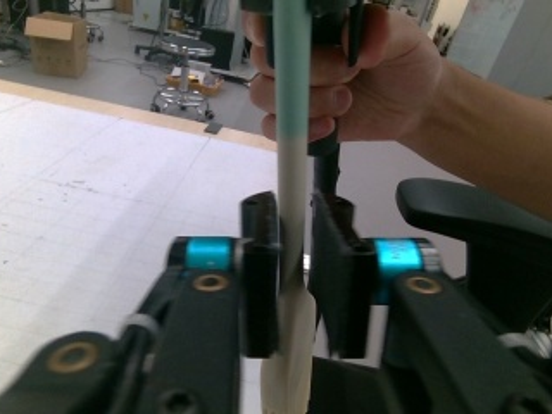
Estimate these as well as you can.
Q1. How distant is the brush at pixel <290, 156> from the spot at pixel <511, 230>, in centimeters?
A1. 33.7

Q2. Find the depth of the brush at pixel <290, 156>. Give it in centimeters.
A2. 8.7

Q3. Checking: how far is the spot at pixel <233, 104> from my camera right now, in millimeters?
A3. 2771

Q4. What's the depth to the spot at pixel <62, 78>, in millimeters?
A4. 2533

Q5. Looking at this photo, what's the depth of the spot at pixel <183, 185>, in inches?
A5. 15.2

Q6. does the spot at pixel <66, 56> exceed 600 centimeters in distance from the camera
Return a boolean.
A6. False

